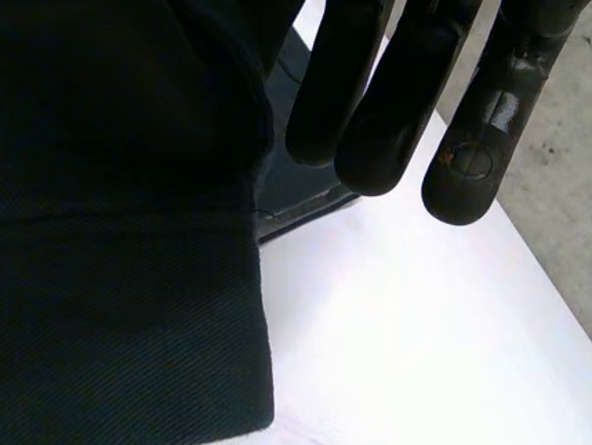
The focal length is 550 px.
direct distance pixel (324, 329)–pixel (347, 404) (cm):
3
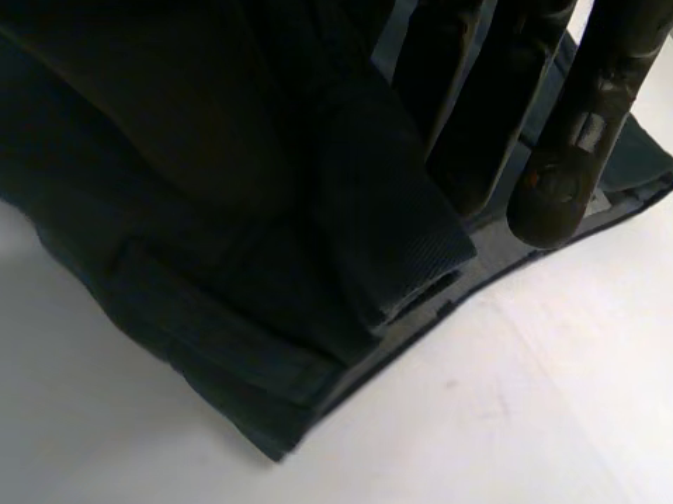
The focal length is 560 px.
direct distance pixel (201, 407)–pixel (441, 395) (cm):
9
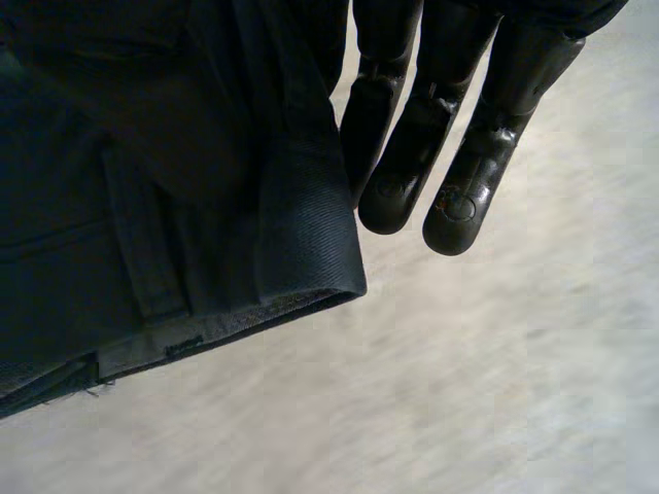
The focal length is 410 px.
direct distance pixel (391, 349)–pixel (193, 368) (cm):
19
